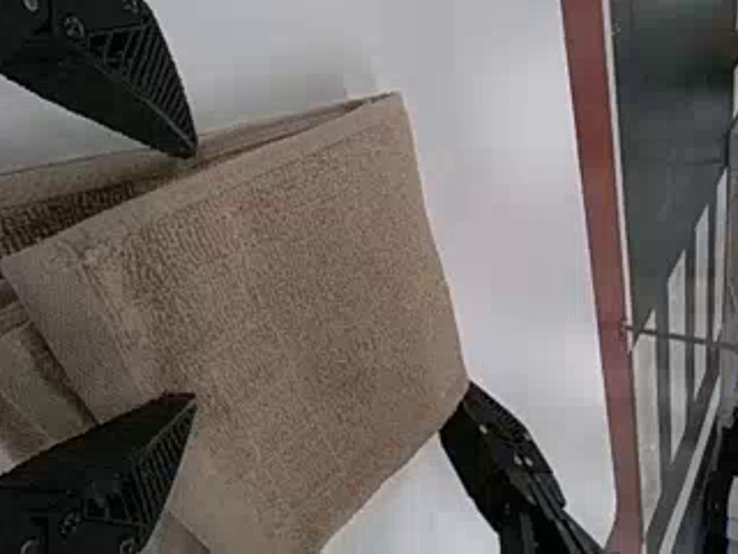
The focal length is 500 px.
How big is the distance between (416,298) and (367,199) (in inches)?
2.36

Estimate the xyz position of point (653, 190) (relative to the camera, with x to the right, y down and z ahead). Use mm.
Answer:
(2055, -624, 3497)

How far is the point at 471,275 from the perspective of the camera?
382mm

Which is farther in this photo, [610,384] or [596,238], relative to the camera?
[610,384]

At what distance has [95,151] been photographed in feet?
0.626

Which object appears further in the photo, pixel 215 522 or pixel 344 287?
pixel 344 287

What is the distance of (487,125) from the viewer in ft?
1.227

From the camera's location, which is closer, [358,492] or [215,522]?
[215,522]

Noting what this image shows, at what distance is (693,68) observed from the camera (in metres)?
3.946

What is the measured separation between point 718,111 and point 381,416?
604.4cm

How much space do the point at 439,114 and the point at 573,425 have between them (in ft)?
1.375

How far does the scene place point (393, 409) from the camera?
25.6 centimetres

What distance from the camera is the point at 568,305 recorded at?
1.709 ft

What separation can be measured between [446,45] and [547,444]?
413 mm

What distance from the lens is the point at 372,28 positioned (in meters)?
0.281

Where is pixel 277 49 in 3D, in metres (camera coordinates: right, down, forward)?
(-0.043, -0.109, 0.239)

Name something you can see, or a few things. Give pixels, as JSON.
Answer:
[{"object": "towel", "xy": [294, 301]}]

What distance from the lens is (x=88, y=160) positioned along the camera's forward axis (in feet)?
0.602
